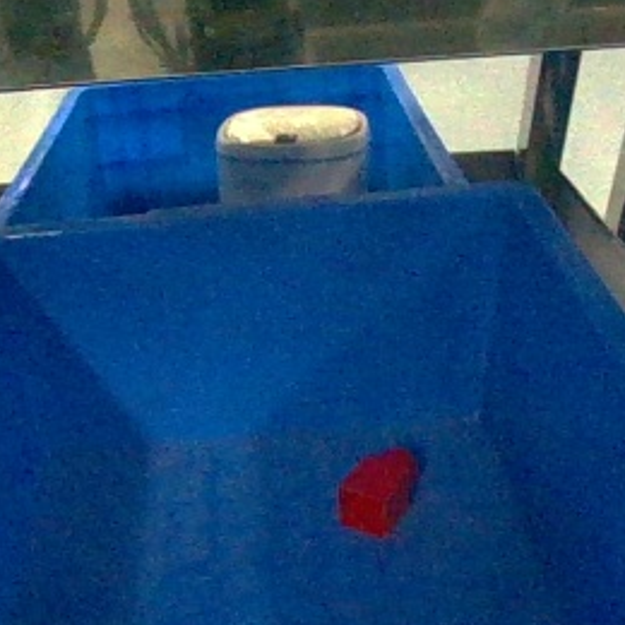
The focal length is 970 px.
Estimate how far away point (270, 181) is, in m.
0.82
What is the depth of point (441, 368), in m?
0.66
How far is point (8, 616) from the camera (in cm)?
54.9
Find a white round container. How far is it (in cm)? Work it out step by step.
Pixel: (294, 155)
Endpoints: (217, 156), (366, 156)
Size in the image = 366 - 217 = 149 px
True size ≈ 12.9 cm
Distance = focal length · true size / size in the image = 970 · 12.9 / 149 = 84.0 cm
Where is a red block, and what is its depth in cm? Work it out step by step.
Pixel: (378, 493)
Endpoints: (361, 534), (390, 448)
Size in the image = √((390 - 361)² + (534 - 448)²) = 91 px
True size ≈ 5.9 cm
Distance = focal length · true size / size in the image = 970 · 5.9 / 91 = 62.9 cm
